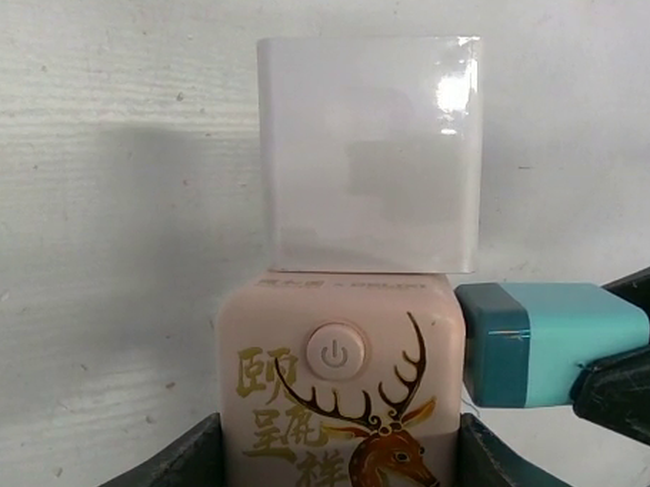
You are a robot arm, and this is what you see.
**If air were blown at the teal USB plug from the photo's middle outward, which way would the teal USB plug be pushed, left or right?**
right

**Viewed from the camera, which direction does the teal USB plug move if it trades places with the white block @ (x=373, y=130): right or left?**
left

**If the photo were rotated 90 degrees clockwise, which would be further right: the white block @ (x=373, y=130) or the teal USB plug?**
the white block

